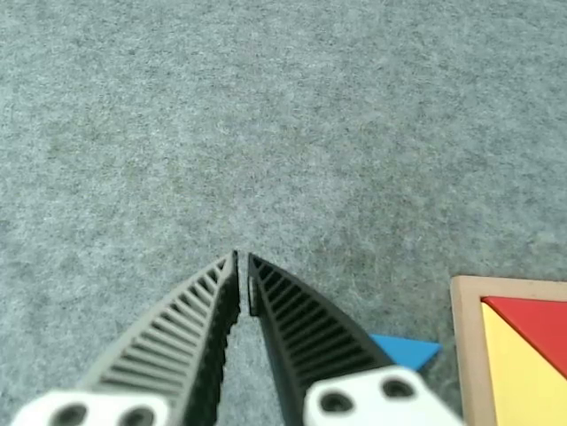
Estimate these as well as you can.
Q: Not the pixel distance, the real one: how far is the spot at (x=119, y=35) from the spot at (x=419, y=212)?
A: 224 mm
Q: From the camera, how far is the spot at (x=119, y=35)?
A: 268 mm
Q: Q: distance between the spot at (x=265, y=106) and the spot at (x=368, y=114)?
A: 64 mm
Q: Report the depth value at the spot at (x=265, y=106).
A: 246 mm
Q: Between the spot at (x=368, y=114) and the spot at (x=416, y=319), which is further from where the shot was taken?
A: the spot at (x=368, y=114)
Q: How far do you reckon the spot at (x=123, y=237) is from the spot at (x=369, y=43)?
A: 200 mm
